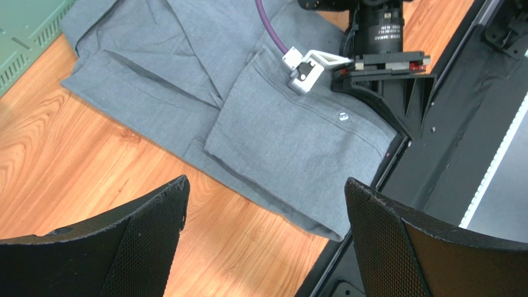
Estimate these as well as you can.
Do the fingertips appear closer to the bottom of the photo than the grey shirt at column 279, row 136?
yes
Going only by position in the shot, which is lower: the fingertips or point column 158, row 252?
point column 158, row 252
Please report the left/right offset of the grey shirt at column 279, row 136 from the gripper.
1.4 centimetres to the right
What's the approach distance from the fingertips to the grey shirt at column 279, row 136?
15.3 centimetres
